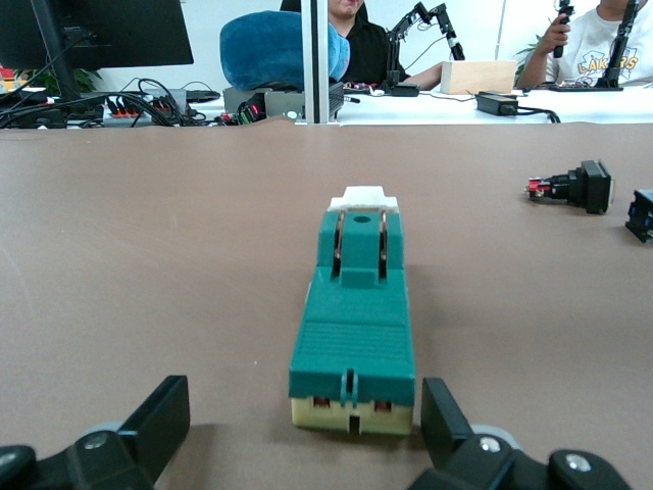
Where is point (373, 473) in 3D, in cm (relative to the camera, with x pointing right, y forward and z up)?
(1.5, 13.0, -7.4)

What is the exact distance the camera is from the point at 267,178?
17.07 inches

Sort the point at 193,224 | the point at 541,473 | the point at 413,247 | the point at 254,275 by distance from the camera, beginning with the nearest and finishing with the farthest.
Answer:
the point at 541,473
the point at 254,275
the point at 413,247
the point at 193,224

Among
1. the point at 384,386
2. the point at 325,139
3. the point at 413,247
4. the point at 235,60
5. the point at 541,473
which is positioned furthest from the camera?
the point at 235,60

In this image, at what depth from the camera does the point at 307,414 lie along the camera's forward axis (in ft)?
0.464

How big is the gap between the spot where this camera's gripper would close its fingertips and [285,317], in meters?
0.052

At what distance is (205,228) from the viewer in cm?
31.3

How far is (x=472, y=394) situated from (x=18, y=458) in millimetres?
149

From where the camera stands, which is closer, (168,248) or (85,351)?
(85,351)

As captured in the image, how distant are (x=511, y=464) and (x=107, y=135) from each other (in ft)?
2.516

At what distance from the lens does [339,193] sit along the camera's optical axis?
0.384 metres

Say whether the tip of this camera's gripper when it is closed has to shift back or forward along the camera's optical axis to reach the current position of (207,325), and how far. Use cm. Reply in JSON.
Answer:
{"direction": "forward", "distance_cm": 3.9}

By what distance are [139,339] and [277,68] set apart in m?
0.759

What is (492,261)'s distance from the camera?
0.257 m

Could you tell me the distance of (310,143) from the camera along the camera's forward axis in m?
0.584

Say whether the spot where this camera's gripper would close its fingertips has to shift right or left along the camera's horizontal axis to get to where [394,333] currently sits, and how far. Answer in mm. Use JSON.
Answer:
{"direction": "right", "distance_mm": 35}

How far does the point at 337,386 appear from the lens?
134 mm

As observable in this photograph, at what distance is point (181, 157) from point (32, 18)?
0.792 meters

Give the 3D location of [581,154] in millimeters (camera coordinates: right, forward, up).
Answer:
(320, 499, 121)

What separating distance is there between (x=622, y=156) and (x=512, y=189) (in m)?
0.218

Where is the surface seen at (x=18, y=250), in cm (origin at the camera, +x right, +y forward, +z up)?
(-22.5, 28.4, -0.1)

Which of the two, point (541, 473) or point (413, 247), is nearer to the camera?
point (541, 473)

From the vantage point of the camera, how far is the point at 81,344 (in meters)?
0.191

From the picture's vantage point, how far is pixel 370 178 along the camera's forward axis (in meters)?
0.427

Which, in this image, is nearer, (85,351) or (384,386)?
(384,386)

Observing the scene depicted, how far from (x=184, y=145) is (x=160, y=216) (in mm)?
288

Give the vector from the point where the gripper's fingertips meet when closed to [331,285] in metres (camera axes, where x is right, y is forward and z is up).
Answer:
(0.011, 0.014, 0.046)
